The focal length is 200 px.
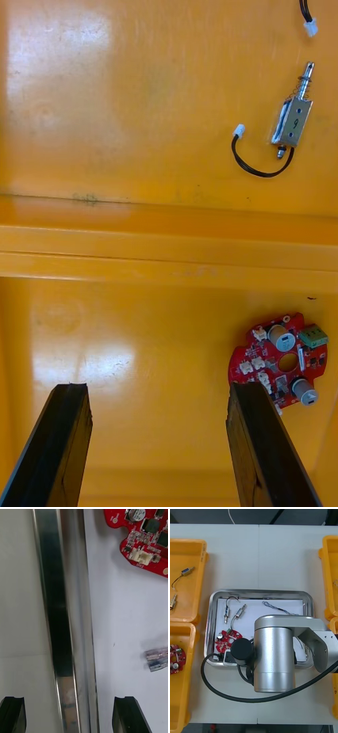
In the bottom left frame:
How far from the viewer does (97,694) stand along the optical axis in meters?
0.147

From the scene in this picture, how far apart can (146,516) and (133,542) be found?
0.042ft

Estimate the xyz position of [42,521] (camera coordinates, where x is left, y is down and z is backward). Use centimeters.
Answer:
(1.7, -4.0, -7.5)

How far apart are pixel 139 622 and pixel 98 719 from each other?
0.083m

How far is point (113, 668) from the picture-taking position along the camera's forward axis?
139 millimetres

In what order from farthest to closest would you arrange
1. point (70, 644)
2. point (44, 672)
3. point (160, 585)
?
point (44, 672)
point (160, 585)
point (70, 644)

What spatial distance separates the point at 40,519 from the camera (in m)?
0.075

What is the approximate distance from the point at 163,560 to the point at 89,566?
3.9 centimetres

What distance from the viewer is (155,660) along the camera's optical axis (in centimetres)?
13.5

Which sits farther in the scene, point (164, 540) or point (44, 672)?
point (44, 672)

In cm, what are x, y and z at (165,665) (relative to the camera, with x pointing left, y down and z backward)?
(-5.3, 2.9, -13.5)

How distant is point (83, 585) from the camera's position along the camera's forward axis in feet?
0.341

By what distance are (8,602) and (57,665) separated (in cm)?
5.2

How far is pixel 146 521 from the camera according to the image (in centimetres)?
9.3

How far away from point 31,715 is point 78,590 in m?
0.116

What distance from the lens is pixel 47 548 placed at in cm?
7.9

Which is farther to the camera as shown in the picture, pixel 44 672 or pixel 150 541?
pixel 44 672

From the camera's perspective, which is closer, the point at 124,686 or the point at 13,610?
the point at 13,610

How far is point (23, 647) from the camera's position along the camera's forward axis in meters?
0.134

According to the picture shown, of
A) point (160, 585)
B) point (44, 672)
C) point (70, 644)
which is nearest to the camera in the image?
point (70, 644)

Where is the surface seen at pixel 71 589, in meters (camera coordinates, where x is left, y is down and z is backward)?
(0.006, -0.014, -0.089)

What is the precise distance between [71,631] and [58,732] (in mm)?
112

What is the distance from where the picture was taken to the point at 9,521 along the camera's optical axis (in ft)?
0.337
